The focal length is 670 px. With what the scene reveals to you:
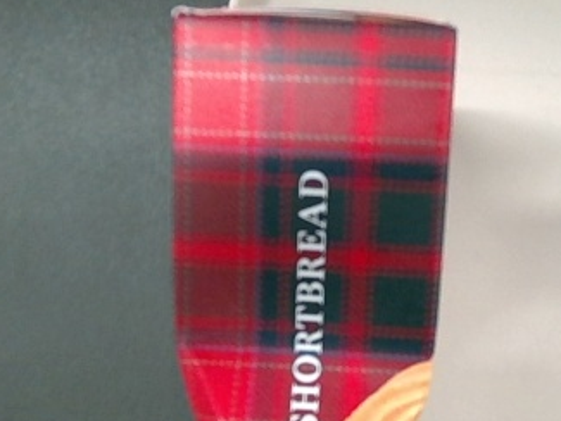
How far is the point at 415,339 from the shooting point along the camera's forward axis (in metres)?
0.10

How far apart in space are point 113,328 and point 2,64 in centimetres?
10.1

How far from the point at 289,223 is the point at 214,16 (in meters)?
0.03

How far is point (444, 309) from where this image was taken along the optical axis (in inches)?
9.54

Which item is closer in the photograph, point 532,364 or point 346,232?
point 346,232

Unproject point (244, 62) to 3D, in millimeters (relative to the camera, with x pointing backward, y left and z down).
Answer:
(-100, 5, -21)

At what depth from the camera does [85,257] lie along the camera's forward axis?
0.26 meters

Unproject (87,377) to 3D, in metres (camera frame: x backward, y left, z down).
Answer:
(-0.261, 0.072, 0.063)

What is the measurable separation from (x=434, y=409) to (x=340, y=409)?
16.0cm

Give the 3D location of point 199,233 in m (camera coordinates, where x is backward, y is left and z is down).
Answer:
(-0.102, 0.012, 0.004)

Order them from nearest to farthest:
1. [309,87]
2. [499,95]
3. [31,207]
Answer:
[309,87]
[499,95]
[31,207]

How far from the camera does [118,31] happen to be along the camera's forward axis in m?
0.25

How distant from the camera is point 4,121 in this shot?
0.836ft

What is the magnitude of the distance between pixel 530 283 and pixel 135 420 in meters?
0.16

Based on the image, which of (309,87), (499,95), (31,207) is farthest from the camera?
(31,207)

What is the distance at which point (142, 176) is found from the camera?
0.25 meters

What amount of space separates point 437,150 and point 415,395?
0.125 feet

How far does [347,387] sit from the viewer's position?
0.10 m

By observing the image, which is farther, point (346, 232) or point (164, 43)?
point (164, 43)

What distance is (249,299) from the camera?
102 mm

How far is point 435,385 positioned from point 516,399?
0.105 ft

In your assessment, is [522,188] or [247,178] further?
[522,188]

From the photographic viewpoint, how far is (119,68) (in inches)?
9.79
